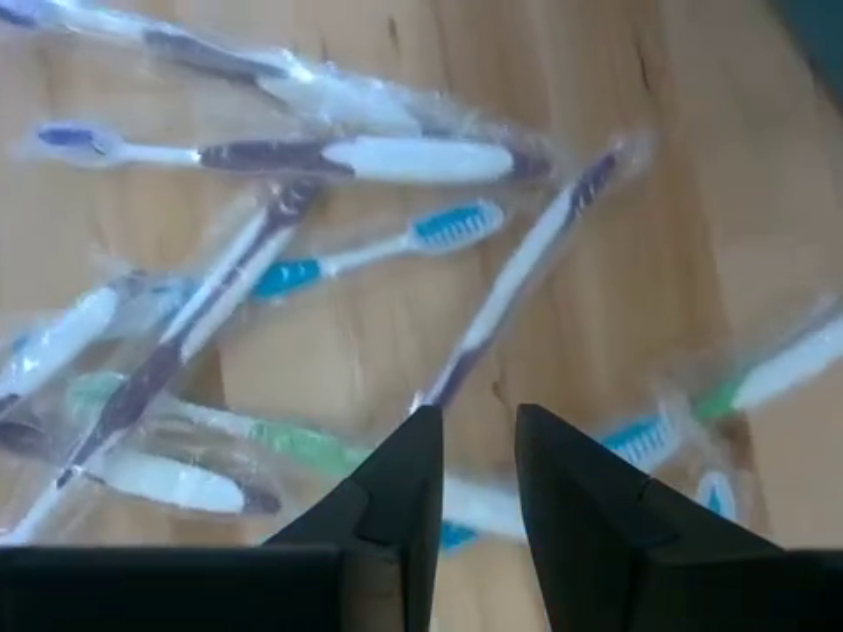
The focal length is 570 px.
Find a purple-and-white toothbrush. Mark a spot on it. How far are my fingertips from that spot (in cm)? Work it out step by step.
Where the fingertips would meet: pixel (488, 420), depth ≈ 11.0 cm
Purple-and-white toothbrush: pixel (620, 164), depth ≈ 19.4 cm
Ahead = object depth − fingertip depth = 19.4 − 11.0 = 8.4 cm
Right of the fingertips ≈ 5.3 cm
Down from the fingertips ≈ -7.3 cm
Distance = √(ahead² + right² + down²) = √(8.4² + 5.3² + (-7.3)²) = 12.3 cm
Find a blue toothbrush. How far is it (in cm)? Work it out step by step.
Pixel: (457, 227)
Edges: (252, 292), (503, 212)
Apparent span = √((503 − 252)² + (292 − 212)²) = 263 px
True span ≈ 9.1 cm
Distance = focal length × true span / apparent span = 570 × 9.1 / 263 = 19.7 cm
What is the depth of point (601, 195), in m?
0.194
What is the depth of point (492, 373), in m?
0.193
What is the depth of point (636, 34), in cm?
19.7
